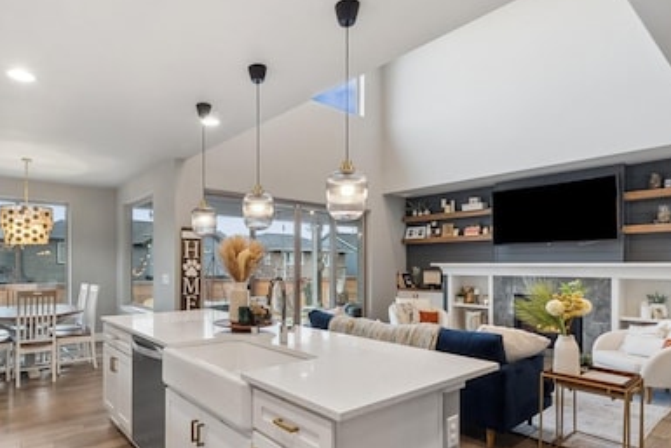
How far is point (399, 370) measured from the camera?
72.5 inches

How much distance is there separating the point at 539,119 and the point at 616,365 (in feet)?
10.4

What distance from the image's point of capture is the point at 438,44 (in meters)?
7.06

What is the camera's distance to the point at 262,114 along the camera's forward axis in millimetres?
3734

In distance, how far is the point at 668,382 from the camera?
419 cm

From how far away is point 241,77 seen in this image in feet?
9.85

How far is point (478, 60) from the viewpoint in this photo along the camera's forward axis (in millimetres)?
6710

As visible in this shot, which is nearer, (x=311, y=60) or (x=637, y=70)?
(x=311, y=60)

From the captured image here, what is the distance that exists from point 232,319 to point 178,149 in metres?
2.56

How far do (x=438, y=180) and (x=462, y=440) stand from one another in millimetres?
4541

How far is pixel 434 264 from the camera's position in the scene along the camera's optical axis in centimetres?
779

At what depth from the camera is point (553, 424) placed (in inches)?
147

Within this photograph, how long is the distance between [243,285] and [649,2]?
2.77 meters

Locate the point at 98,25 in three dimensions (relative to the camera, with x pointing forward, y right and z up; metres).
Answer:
(2.24, -1.30, 1.07)

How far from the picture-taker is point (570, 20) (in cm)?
579

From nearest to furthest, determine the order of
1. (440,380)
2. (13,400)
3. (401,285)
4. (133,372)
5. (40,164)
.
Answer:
(440,380)
(133,372)
(13,400)
(40,164)
(401,285)

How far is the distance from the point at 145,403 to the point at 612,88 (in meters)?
5.94

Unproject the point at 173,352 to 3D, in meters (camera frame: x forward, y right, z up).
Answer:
(2.21, -0.90, -0.71)

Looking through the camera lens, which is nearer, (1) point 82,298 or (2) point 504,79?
(1) point 82,298

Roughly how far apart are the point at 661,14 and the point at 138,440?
3947 millimetres

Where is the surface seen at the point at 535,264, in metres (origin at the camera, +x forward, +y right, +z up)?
(6.69, 2.82, -0.62)

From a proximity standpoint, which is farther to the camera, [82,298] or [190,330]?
[82,298]

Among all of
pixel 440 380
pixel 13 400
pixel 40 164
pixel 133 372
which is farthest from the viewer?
pixel 40 164
